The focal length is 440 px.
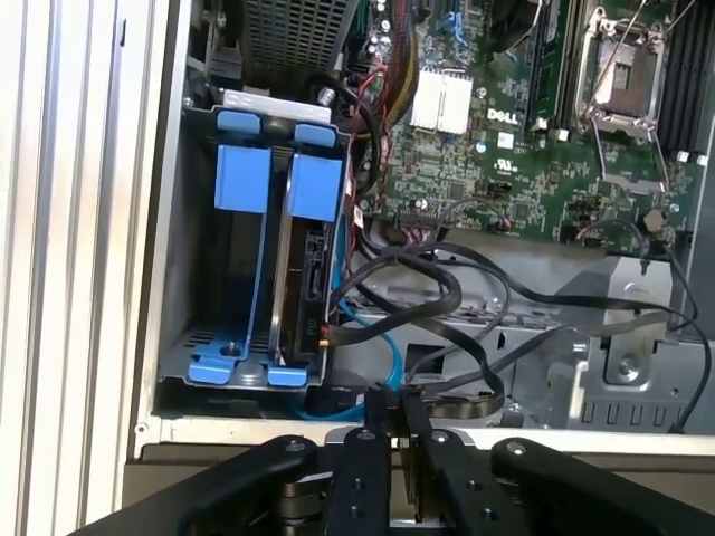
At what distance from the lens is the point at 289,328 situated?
19.6 centimetres

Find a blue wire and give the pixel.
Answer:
(397, 362)

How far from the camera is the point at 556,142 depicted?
14.12 inches

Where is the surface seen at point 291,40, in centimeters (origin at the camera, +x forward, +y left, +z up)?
(23.7, 3.5, 12.6)

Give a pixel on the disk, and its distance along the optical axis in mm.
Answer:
[304, 280], 195 mm

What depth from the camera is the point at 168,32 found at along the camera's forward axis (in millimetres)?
162

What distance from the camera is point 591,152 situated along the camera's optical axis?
366 mm

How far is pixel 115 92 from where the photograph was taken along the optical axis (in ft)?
1.016

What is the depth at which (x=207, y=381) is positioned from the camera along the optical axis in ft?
0.597

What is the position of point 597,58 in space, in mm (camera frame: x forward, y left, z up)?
(359, -197, 177)

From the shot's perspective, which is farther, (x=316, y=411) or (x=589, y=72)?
(x=589, y=72)

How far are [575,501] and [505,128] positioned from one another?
1.031 feet

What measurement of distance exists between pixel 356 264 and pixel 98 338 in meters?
0.197

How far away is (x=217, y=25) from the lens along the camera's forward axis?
193mm

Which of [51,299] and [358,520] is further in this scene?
[51,299]

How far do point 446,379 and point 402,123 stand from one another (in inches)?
7.39

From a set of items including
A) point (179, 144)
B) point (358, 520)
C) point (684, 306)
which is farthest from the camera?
point (684, 306)

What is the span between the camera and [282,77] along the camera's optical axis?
0.291 m

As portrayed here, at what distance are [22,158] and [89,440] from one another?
0.206 metres

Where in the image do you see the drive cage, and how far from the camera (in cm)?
[184,336], 24.4 cm
